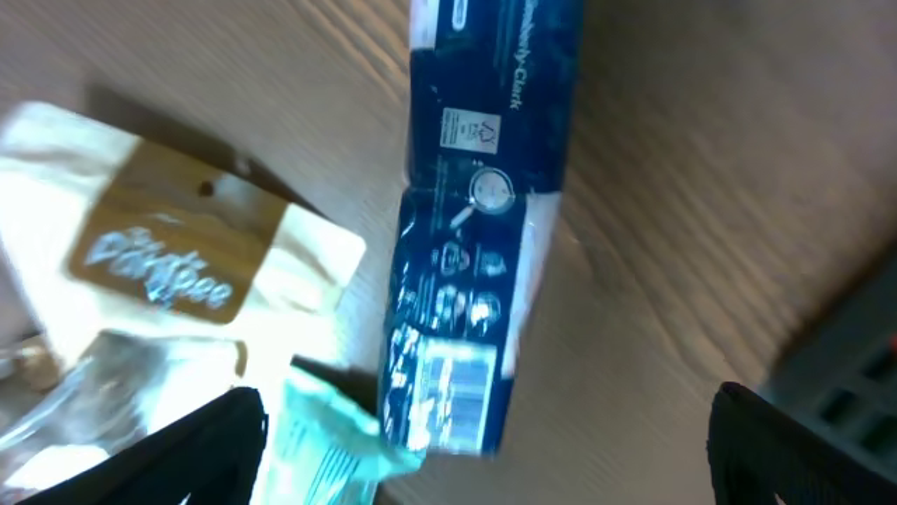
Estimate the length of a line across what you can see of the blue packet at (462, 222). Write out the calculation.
True size ≈ 6.1 cm
Opposite edges: (398, 217), (553, 230)
Size in pixels = √((553 - 398)² + (230 - 217)²) = 156 px
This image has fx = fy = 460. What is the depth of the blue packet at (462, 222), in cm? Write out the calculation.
Depth = focal length × true size / size in pixels = 460 × 6.1 / 156 = 18.0 cm
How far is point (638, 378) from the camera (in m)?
0.270
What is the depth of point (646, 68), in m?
0.233
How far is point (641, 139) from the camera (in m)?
0.241
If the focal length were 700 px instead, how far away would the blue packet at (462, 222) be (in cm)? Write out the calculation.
Depth = focal length × true size / size in pixels = 700 × 6.1 / 156 = 27.4 cm
